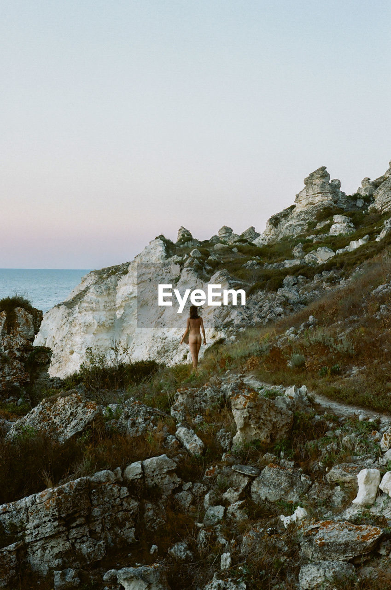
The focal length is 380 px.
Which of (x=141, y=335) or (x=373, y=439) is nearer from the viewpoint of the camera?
(x=373, y=439)

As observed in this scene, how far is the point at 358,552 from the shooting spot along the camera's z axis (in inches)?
143

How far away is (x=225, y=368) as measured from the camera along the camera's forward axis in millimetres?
11797

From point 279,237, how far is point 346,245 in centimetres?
2496

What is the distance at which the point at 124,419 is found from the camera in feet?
21.8

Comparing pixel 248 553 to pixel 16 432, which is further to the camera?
pixel 16 432

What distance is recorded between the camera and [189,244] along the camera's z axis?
4347 centimetres

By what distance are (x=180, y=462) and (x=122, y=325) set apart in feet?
81.1

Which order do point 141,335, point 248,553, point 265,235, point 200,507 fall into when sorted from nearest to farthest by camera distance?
point 248,553
point 200,507
point 141,335
point 265,235

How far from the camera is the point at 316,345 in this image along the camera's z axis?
10430 millimetres

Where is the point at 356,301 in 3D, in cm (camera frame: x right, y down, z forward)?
(538, 21, 1285)

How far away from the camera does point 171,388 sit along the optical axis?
31.2 ft

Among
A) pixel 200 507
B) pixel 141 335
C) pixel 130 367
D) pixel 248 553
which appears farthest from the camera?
pixel 141 335

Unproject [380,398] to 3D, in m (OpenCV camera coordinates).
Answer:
(3.41, 1.90, 7.07)

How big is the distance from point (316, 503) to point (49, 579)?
311cm

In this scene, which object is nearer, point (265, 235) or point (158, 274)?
point (158, 274)

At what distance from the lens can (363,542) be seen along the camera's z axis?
3666mm

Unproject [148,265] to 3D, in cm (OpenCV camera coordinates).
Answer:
(-382, -235, 3089)

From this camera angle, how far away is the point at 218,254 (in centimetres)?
3809

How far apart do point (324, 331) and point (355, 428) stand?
18.6 ft

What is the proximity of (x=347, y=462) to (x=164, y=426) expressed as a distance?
113 inches

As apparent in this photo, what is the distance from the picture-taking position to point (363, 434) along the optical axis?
18.8 ft

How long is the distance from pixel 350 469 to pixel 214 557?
1985mm
